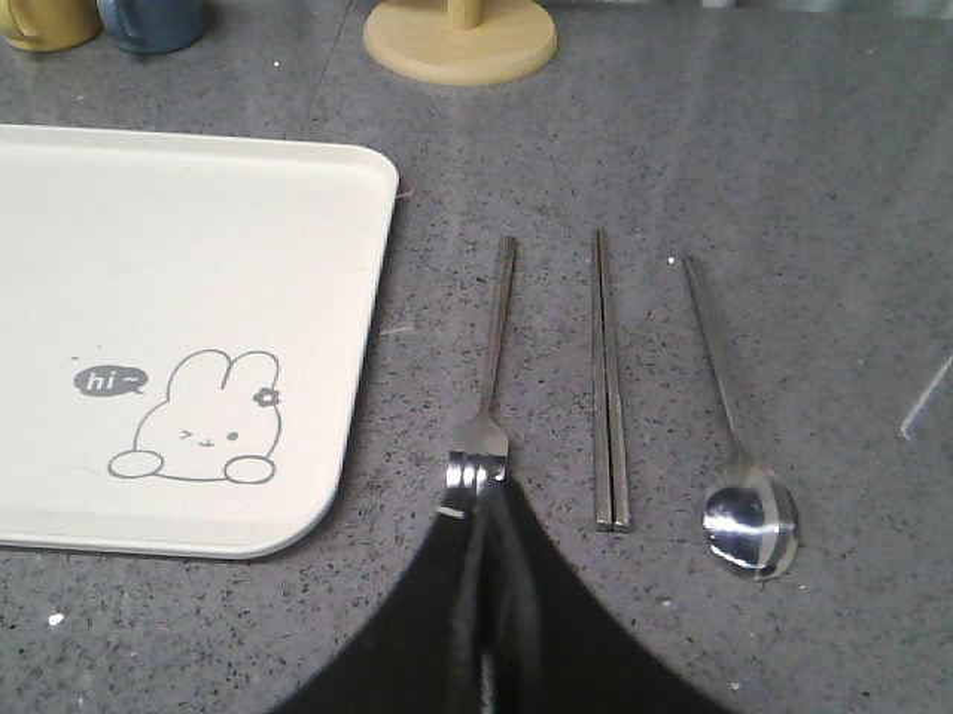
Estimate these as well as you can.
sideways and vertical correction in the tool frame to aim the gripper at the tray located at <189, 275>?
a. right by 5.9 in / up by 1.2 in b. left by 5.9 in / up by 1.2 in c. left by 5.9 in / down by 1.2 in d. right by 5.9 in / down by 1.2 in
c
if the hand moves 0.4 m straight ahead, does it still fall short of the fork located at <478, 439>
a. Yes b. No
b
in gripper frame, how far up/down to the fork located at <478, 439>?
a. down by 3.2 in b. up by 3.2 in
a
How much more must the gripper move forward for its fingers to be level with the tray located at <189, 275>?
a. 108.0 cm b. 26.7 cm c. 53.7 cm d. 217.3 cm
b
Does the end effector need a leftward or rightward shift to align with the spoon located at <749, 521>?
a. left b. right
b
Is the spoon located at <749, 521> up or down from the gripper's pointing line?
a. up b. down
b
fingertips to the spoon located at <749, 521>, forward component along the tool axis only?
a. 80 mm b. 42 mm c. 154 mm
c
